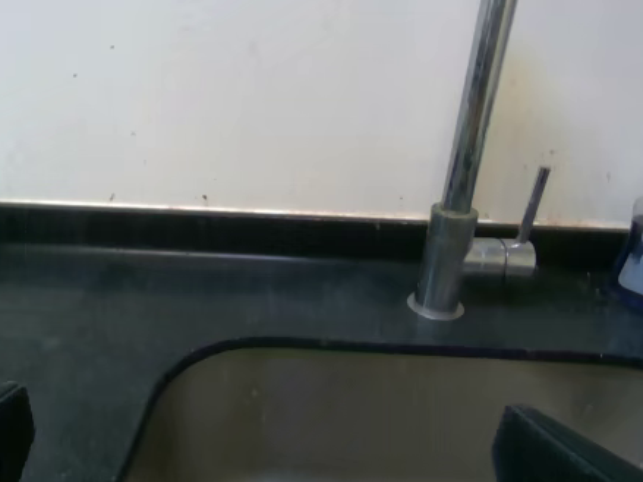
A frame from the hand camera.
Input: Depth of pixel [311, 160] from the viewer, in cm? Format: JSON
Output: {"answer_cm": 49.2}
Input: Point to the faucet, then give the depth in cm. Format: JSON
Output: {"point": [463, 145], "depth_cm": 39.0}
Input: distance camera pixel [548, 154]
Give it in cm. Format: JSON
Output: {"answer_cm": 50.0}
